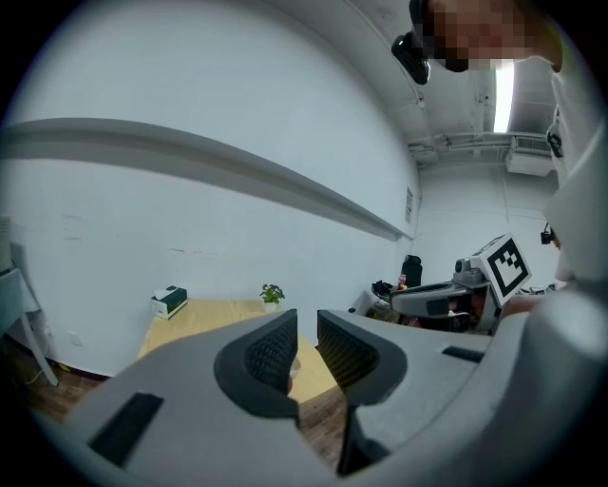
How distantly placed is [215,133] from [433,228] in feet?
11.896

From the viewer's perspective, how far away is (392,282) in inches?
93.08

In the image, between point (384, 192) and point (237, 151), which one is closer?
point (237, 151)

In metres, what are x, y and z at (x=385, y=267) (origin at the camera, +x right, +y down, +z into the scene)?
(1.218, 0.411, 2.012)

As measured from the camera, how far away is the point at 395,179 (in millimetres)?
1636

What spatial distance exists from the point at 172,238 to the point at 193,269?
183mm

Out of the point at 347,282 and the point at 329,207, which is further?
the point at 347,282

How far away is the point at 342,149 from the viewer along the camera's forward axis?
93.2 cm

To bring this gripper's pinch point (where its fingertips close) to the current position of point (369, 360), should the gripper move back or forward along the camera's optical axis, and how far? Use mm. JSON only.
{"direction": "back", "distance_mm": 53}

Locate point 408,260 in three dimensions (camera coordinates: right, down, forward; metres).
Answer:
(1.978, 0.372, 2.417)

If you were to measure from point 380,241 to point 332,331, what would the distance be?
77.08 inches

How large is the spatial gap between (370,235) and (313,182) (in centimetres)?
107.7

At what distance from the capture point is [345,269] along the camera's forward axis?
4.440 feet

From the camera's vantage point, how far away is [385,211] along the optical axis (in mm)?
1459

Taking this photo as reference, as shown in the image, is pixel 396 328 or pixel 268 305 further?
pixel 268 305

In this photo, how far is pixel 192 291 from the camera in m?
0.603

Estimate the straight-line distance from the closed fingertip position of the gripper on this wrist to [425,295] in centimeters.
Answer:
14.7

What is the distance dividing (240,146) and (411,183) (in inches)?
114.59

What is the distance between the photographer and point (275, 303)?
67.1 centimetres

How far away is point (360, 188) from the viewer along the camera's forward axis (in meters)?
1.108

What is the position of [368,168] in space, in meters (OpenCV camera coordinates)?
(0.571, -0.657, 1.169)

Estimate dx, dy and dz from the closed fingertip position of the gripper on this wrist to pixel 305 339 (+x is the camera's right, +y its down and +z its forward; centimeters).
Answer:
(-0.8, 35.9, 42.4)

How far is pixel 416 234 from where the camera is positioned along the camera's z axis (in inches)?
103.68

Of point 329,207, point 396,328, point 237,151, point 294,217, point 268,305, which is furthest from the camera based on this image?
point 329,207

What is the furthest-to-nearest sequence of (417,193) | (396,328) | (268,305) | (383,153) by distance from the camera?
(417,193), (383,153), (268,305), (396,328)

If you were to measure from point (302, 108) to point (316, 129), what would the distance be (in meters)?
0.157

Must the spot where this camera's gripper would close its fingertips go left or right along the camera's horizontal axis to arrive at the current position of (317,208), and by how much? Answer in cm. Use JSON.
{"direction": "right", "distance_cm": 8.4}
